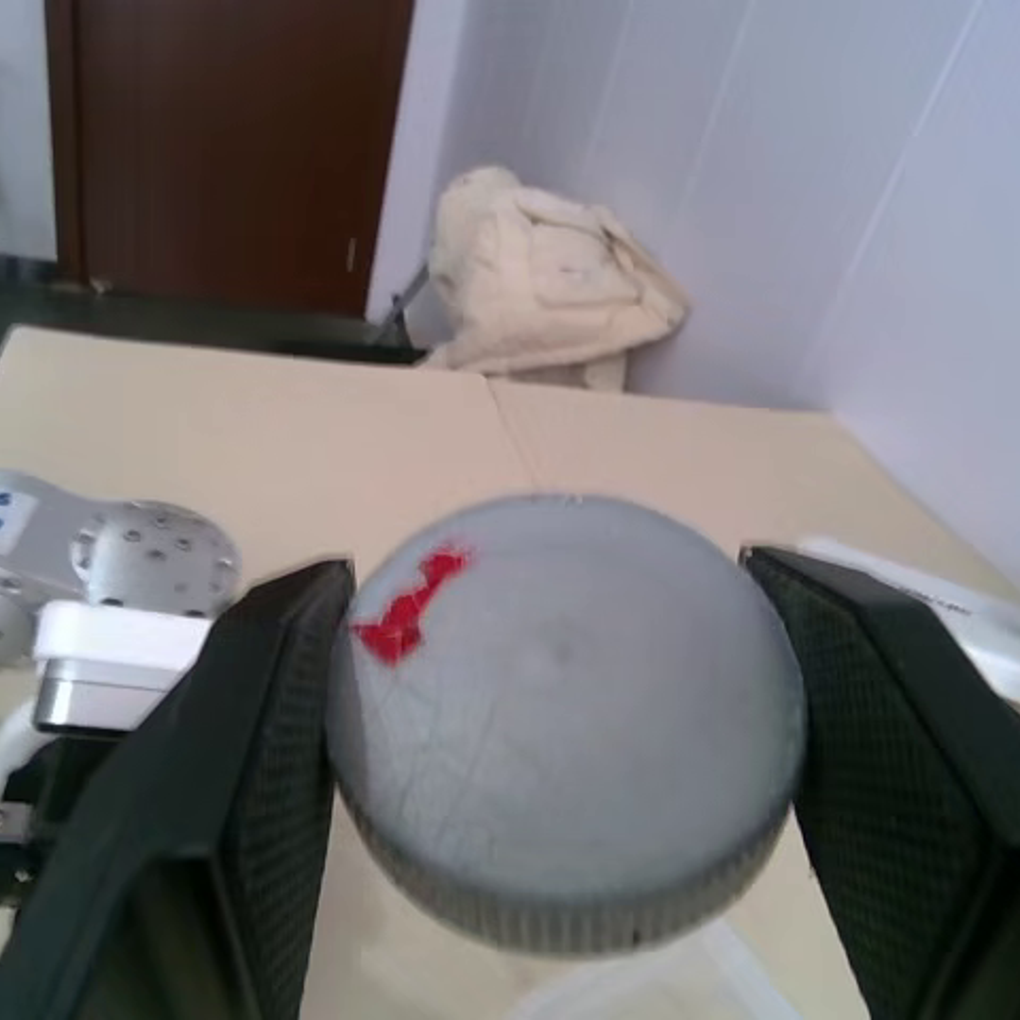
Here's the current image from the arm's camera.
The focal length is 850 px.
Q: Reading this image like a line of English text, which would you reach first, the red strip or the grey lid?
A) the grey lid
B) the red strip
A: B
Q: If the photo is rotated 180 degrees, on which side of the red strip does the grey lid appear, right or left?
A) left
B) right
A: A
